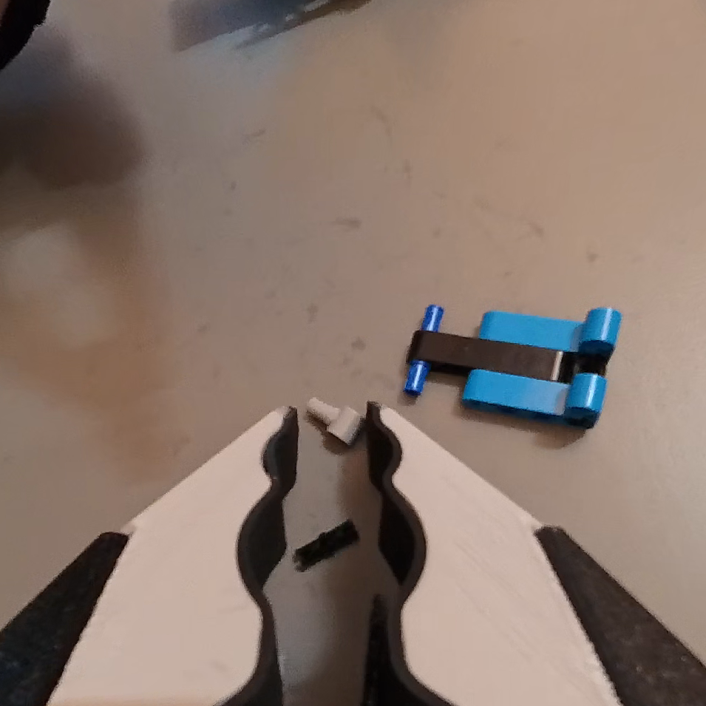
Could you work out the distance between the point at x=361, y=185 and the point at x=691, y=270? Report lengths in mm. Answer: 91 millimeters
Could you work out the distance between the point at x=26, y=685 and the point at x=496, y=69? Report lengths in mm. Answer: 193 millimeters
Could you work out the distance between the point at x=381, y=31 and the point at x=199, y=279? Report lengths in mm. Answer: 96 millimeters
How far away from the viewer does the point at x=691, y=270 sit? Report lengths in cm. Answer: 15.5 centimeters
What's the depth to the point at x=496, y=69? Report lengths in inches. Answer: 7.6 inches
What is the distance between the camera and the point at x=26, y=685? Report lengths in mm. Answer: 63 millimeters
